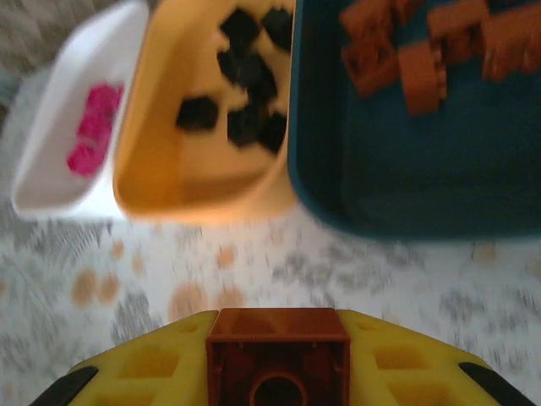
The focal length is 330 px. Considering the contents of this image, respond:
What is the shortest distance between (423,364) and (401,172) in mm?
171

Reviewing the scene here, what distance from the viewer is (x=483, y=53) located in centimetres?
19.8

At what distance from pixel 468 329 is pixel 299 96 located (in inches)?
6.41

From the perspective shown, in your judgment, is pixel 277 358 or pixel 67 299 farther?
pixel 67 299

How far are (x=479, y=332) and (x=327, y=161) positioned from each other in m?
0.13

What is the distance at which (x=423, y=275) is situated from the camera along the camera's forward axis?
197 mm

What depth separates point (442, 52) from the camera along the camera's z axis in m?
0.21

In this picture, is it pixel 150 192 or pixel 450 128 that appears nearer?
pixel 450 128

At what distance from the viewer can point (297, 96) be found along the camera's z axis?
19.6 cm

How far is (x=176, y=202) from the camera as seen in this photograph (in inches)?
11.97

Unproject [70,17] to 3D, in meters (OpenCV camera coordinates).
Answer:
(-0.313, -0.287, 0.505)

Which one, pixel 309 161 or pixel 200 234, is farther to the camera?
pixel 200 234

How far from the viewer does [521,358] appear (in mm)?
165

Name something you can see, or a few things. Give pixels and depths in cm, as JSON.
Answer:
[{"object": "white tray", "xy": [54, 169], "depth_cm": 38.5}, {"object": "single brown lego", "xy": [278, 351], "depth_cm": 7.2}, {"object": "pink legos", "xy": [91, 129], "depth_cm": 39.2}, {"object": "black legos", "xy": [241, 84], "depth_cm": 27.8}, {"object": "dark teal tray", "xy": [406, 169], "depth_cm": 21.8}, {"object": "orange tray", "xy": [194, 182], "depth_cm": 30.9}]

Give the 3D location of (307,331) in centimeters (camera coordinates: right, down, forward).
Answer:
(0.7, 2.8, 7.2)

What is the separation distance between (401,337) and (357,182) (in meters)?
0.17

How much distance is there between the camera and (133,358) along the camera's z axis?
0.218ft

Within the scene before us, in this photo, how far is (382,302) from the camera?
20.4 cm
